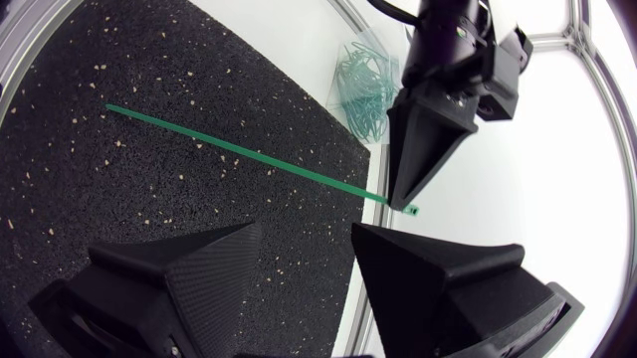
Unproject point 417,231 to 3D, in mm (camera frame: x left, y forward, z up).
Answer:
(-258, 481, -151)

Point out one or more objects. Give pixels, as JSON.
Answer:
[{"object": "tie", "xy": [239, 149]}]

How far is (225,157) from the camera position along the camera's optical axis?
248 mm

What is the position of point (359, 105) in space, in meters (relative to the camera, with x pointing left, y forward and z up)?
(-0.098, 0.419, 0.120)

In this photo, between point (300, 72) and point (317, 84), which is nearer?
point (300, 72)

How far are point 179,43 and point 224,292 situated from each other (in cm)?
26.4

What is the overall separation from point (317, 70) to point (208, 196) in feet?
1.03

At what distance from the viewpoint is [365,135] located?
46.4 centimetres

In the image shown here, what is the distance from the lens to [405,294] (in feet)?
0.20

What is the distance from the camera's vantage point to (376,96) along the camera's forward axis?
335 millimetres

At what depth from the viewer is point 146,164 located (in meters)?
0.18

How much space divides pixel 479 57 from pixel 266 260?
0.973 ft

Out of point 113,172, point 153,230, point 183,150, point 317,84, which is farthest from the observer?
point 317,84

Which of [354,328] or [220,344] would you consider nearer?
[220,344]

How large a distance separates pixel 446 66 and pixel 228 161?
9.14 inches

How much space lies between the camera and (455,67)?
0.09 metres

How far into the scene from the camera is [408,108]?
0.12 meters

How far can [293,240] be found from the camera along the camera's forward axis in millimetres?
312
